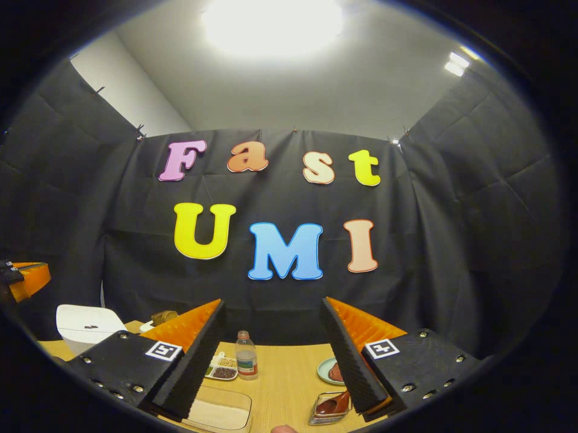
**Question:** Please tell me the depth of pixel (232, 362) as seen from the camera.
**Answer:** Around 46.9cm.

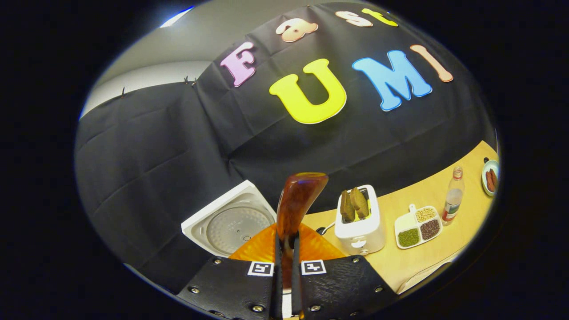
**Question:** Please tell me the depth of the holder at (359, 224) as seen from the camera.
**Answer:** Around 29.6cm.

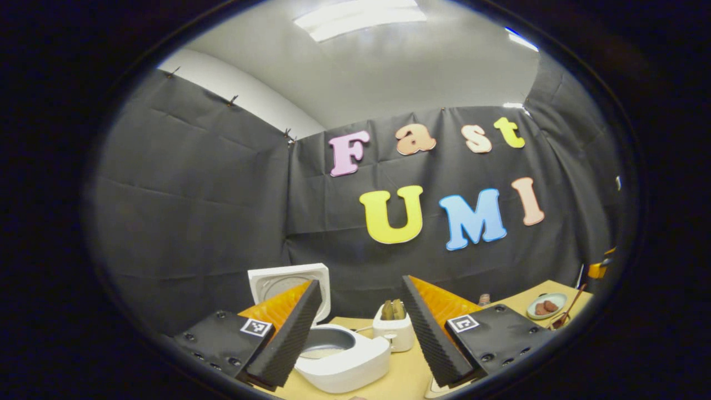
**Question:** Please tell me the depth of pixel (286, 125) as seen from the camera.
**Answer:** Around 219.2cm.

